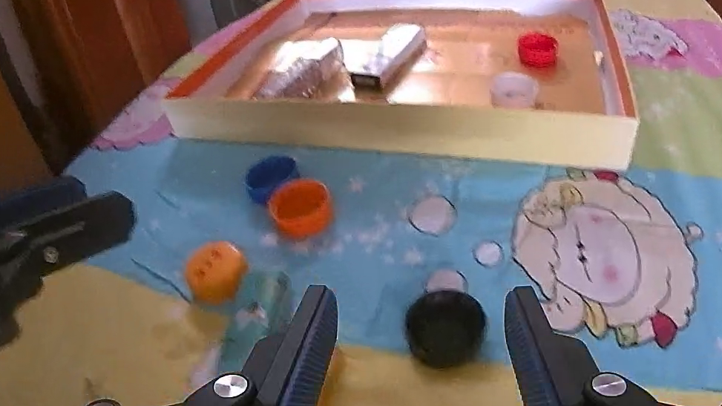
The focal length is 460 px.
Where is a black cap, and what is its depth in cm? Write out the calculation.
Position in the image: (447, 321)
Edge pixels: (405, 328), (484, 328)
Apparent size = 484 - 405 = 79 px
Actual size ≈ 2.9 cm
Distance = focal length · actual size / apparent size = 460 · 2.9 / 79 = 16.9 cm
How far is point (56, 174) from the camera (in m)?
0.316
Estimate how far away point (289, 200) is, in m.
0.220
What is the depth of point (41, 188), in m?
0.137
